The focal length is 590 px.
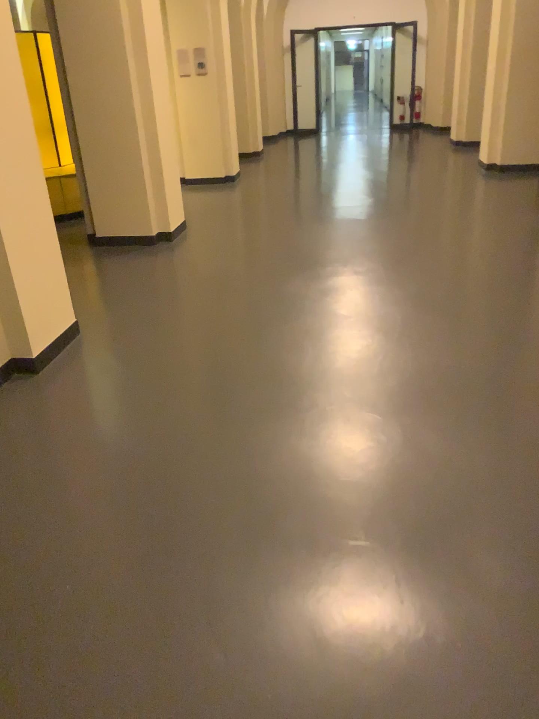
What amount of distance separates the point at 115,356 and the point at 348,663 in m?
2.23

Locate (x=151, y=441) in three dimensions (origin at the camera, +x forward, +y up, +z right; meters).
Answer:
(2.50, -0.38, -0.49)

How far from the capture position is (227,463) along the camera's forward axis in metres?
2.32

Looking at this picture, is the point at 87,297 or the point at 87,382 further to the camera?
the point at 87,297

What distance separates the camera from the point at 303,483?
218 centimetres

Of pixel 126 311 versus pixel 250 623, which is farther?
pixel 126 311

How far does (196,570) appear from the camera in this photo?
1.82 metres

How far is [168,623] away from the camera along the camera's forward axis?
1644 millimetres

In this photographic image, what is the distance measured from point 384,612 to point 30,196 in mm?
2537

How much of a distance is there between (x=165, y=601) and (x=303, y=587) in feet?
1.31

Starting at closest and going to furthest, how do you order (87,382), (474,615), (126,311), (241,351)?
(474,615) → (87,382) → (241,351) → (126,311)

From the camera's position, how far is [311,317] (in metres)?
3.64

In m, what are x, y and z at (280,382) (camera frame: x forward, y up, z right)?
(2.92, -0.15, 0.06)

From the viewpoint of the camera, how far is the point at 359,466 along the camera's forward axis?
2.26m

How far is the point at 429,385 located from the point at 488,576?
118cm

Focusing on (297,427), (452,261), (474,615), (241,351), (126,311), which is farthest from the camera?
(452,261)

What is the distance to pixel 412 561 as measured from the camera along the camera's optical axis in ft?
5.91

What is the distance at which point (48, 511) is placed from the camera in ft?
6.95

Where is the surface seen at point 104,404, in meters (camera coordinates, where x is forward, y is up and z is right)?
(2.83, -0.25, -0.78)

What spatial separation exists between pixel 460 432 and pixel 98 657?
1.58 meters

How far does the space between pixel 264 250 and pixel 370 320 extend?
1.70 m

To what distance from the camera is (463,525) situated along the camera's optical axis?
6.34 ft
